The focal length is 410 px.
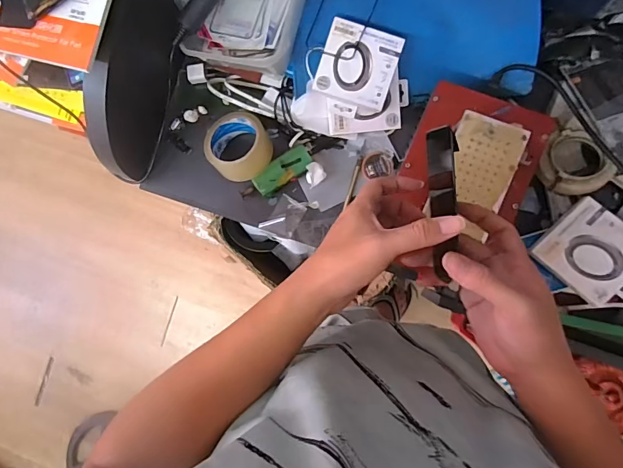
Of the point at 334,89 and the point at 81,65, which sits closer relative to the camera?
the point at 81,65

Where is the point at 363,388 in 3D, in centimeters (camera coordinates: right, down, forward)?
(3.9, 12.3, 34.6)

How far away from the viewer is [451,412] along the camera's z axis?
1.135 feet

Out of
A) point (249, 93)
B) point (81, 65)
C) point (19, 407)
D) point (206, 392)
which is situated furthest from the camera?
point (19, 407)

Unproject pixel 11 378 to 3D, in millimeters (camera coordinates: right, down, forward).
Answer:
(-1146, 548, 1476)

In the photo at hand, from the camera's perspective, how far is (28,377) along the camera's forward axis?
58.11 inches

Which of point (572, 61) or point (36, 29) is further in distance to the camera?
point (572, 61)

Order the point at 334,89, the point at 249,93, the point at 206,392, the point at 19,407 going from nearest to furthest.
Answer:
the point at 206,392
the point at 334,89
the point at 249,93
the point at 19,407

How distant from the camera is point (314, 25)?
596 millimetres

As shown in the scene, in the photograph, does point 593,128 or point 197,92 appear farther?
point 197,92

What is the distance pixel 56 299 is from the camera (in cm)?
147.9

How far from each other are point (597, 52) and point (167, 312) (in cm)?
136.2

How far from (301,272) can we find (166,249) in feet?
3.933

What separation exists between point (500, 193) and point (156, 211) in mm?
1203

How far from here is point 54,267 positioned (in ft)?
4.845

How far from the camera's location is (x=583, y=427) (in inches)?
14.28

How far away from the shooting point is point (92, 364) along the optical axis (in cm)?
148.3

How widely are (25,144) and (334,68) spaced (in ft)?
4.615

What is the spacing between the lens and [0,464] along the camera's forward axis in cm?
148.0

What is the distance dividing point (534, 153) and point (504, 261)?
0.833ft

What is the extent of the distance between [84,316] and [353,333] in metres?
1.394

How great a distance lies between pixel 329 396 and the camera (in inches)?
12.52

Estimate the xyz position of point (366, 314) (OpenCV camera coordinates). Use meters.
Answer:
(0.067, 0.102, 0.551)
